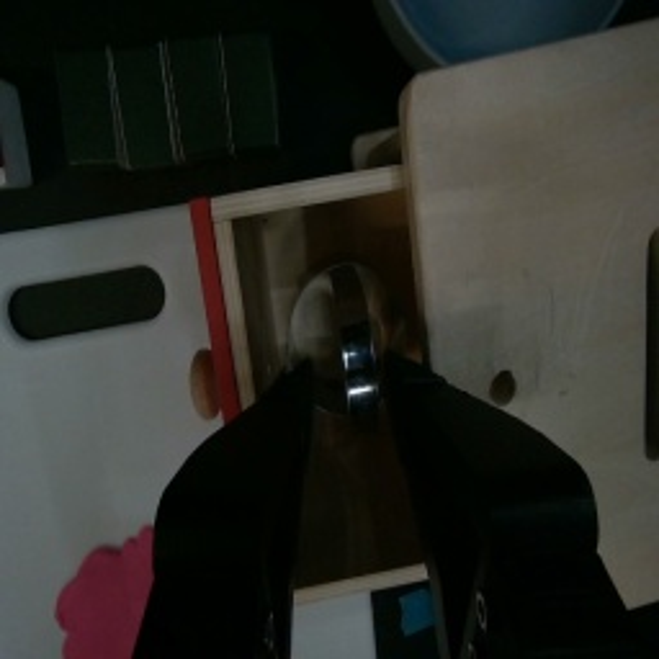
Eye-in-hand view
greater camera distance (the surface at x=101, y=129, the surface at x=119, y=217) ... the surface at x=119, y=217
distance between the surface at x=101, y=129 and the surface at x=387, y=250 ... 14 centimetres
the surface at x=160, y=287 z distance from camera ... 22 centimetres
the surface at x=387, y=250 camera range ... 22 centimetres
